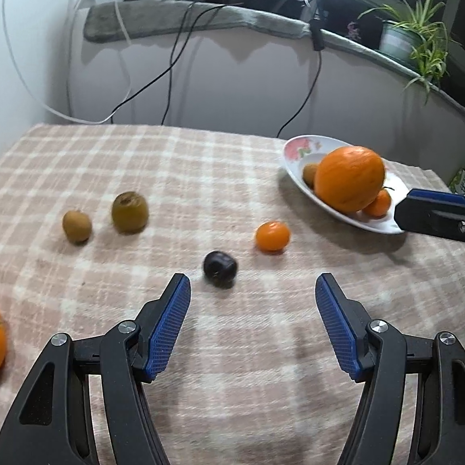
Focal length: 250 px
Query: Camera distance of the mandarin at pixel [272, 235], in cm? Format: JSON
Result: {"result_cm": 19.8}
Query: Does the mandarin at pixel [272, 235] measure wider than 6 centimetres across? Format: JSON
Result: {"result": false}
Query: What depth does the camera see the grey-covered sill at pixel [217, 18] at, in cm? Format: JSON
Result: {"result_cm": 34.0}
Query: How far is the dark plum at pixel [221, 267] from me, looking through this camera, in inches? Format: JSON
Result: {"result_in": 6.4}
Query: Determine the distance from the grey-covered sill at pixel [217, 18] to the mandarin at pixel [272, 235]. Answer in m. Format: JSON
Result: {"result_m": 0.401}
